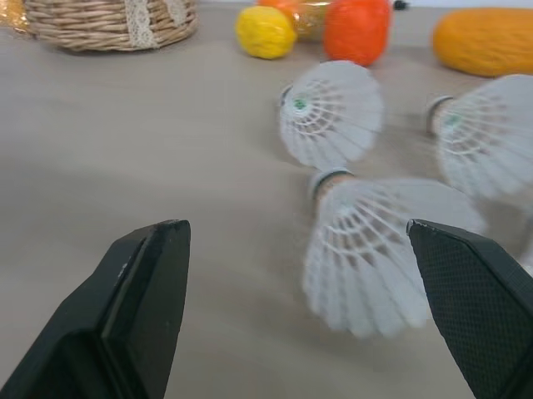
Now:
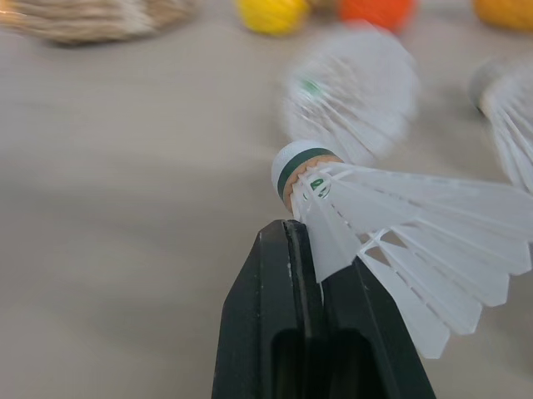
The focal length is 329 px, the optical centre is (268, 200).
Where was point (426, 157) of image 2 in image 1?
[388, 162]
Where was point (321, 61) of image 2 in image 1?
[308, 81]
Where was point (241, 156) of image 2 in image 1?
[238, 155]
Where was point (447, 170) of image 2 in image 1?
[403, 173]
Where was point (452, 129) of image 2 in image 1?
[409, 142]
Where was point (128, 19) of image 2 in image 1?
[133, 33]
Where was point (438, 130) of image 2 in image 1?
[398, 143]
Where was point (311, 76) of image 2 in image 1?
[299, 93]
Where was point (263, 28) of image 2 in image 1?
[256, 51]
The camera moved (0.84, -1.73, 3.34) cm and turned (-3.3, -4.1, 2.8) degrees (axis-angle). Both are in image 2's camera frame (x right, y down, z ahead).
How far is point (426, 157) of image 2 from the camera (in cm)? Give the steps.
In image 1: (388, 162)
Lens distortion: small
Corrected for the turn = (388, 162) rotated by (3.3, 4.1, -2.8) degrees = (414, 135)
Shift in y = 135 − 157 = -22 px
Pixels from centre = 135 − 200 = -65 px
Depth = (focal length × move down − pixels from centre × move ahead) ÷ shift = (329 × (-1.73) − (-65) × 3.34) ÷ (-22) = (-569.17 − (-217.1)) ÷ (-22) = -352.07 ÷ (-22) = 16.0 cm
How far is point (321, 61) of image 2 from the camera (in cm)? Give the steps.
In image 1: (308, 81)
Lens distortion: small
Corrected for the turn = (308, 81) rotated by (3.3, 4.1, -2.8) degrees = (327, 55)
Shift in x = 327 − 321 = 6 px, too small to triangulate
Estimated depth ≈ 16.4 cm
